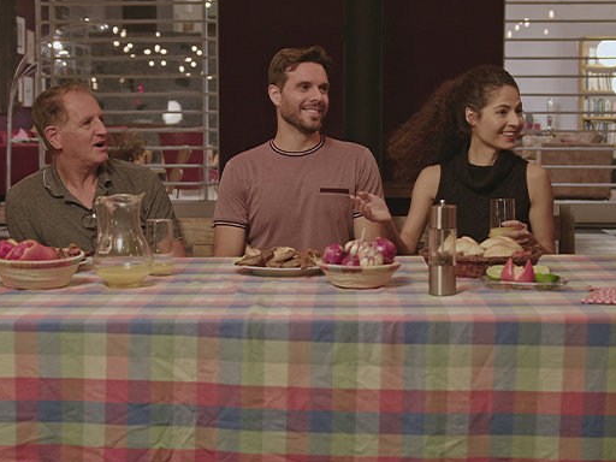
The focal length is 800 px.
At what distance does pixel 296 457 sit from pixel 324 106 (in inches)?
61.4

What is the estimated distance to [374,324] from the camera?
1524 mm

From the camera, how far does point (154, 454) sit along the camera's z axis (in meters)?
1.53

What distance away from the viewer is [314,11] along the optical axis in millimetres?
5133

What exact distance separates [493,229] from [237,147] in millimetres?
3291

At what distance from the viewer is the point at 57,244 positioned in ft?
8.65

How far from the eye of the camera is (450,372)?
1.53 meters

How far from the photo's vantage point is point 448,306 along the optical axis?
5.34 ft

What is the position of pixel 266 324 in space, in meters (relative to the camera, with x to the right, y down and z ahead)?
(-0.08, 0.18, 1.53)

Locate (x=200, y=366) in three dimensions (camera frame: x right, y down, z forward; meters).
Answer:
(-0.21, 0.26, 1.53)

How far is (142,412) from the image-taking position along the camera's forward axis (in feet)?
5.05

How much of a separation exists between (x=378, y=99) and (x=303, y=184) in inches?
85.9

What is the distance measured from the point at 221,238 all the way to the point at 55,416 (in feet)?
4.21

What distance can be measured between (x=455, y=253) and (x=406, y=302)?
16 cm

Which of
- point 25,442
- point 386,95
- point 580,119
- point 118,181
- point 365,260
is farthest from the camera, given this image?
point 580,119

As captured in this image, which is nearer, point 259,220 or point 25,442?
point 25,442

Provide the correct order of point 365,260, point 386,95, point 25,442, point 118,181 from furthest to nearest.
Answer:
point 386,95
point 118,181
point 365,260
point 25,442

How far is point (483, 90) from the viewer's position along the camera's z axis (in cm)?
280

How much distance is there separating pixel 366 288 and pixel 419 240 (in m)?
1.08

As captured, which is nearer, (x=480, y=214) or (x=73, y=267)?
(x=73, y=267)

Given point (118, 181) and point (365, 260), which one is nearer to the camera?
point (365, 260)

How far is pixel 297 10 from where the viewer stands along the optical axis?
202 inches

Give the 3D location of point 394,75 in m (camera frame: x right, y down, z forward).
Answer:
(0.56, -1.01, 5.15)
